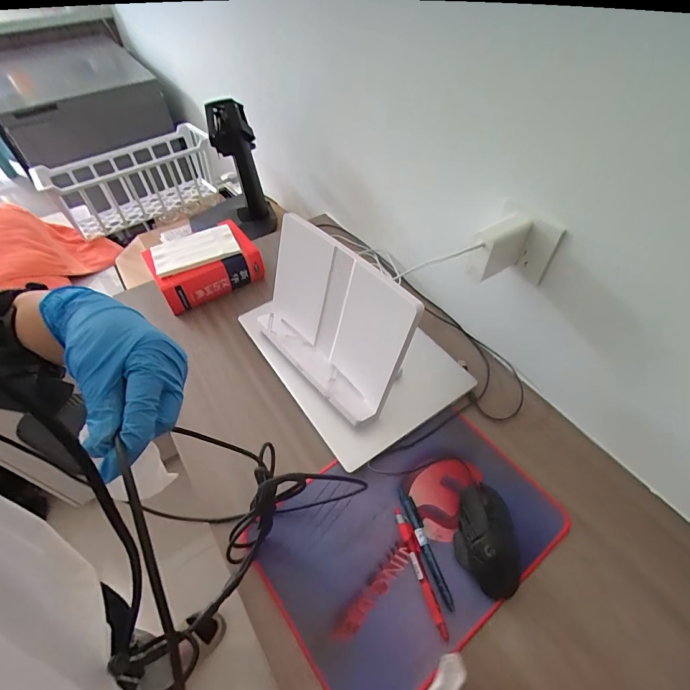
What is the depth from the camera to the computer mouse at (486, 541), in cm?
46.2
